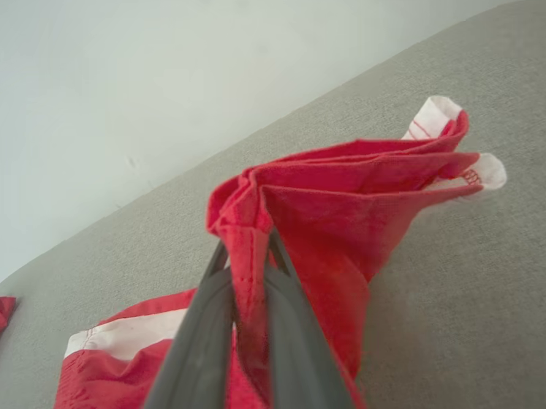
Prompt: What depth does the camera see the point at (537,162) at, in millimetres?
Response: Looks like 166 millimetres.

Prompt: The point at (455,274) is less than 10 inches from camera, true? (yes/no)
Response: Yes

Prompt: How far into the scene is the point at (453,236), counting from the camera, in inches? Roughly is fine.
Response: The camera is 7 inches from the point at (453,236).

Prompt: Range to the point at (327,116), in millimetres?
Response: Depth: 307 millimetres.

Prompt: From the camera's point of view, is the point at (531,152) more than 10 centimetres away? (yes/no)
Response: Yes

